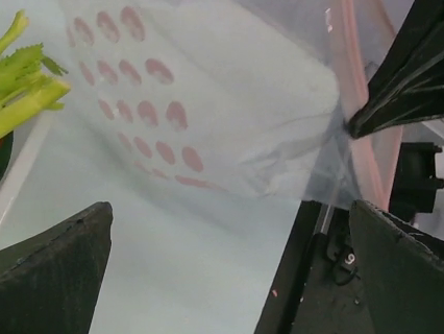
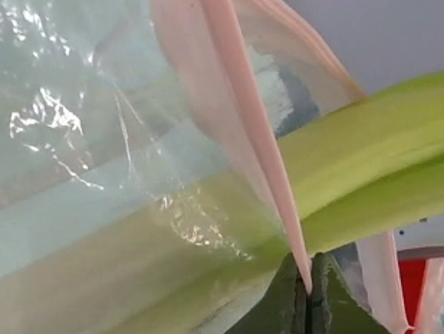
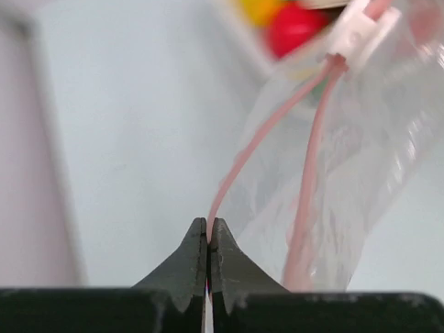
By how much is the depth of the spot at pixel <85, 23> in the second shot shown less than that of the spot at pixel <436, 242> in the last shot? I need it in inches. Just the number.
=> 6.1
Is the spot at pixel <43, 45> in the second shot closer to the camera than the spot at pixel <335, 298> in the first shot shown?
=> yep
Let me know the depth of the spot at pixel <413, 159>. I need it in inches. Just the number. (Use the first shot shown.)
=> 18.5
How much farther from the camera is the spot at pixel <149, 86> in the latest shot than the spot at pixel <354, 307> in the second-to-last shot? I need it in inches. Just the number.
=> 19.6
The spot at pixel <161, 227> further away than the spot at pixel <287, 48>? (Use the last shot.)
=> yep
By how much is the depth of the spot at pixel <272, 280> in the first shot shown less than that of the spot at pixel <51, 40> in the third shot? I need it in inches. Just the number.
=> 7.4
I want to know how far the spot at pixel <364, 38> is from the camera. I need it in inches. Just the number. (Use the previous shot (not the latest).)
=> 32.8
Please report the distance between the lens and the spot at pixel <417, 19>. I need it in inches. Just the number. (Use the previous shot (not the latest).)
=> 31.0
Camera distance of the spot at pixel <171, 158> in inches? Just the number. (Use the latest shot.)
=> 22.0
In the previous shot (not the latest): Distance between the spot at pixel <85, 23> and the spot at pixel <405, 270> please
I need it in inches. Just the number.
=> 33.0
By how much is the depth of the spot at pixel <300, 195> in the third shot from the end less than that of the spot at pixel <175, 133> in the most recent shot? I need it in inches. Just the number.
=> 10.7
